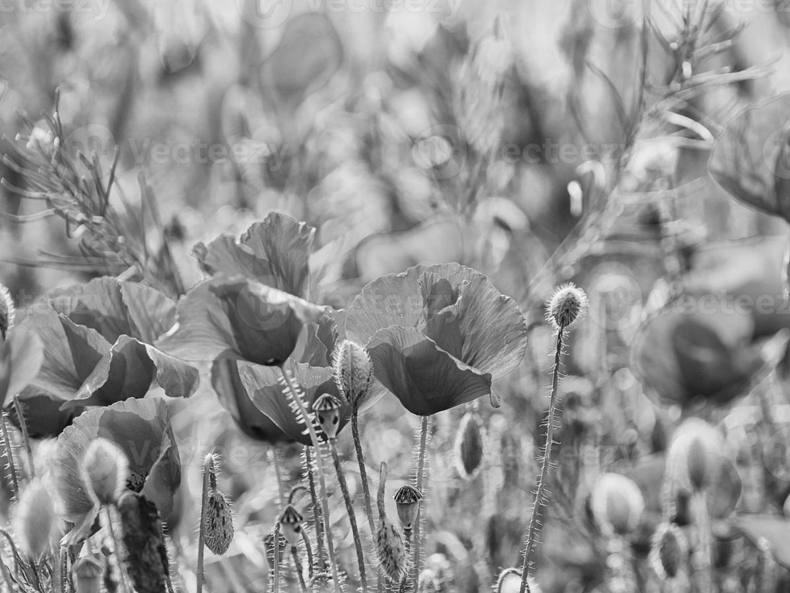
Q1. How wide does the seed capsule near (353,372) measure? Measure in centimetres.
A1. 1.2cm.

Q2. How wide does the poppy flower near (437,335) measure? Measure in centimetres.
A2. 6.2cm.

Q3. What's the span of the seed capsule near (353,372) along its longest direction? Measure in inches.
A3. 0.9in.

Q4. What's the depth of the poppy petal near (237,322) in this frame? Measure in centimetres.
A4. 57.4cm.

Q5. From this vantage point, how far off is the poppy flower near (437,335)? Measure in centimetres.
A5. 59.9cm.

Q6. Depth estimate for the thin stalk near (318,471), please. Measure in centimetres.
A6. 58.3cm.

